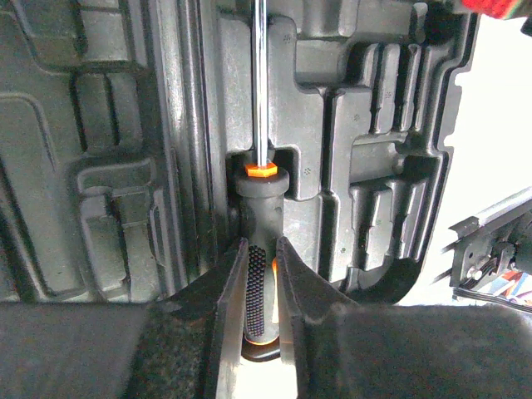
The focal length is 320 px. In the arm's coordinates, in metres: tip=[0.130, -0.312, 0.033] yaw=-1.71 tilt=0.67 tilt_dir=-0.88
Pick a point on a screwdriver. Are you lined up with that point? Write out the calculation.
Screwdriver: pixel (263, 183)
Going straight down, the gripper lands at: (259, 244)
Offset right in the picture ~ -0.002 m
Offset up in the picture ~ 0.032 m
Picture right, in the arm's axes = (cos(yaw), sin(yaw)) = (cos(-1.71), sin(-1.71)) = (-0.139, -0.990)
Picture up, in the arm's axes = (-sin(yaw), cos(yaw)) = (0.990, -0.139)
Move = offset right * picture right + offset up * picture up = -0.002 * (-0.139, -0.990) + 0.032 * (0.990, -0.139) = (0.032, -0.002) m
Target = tip + move = (0.130, -0.312) + (0.032, -0.002) = (0.162, -0.314) m
Length of the move = sqrt(0.032**2 + (-0.002)**2) = 0.032 m
Lined up (within 0.02 m)? 0.032 >= 0.02, so no
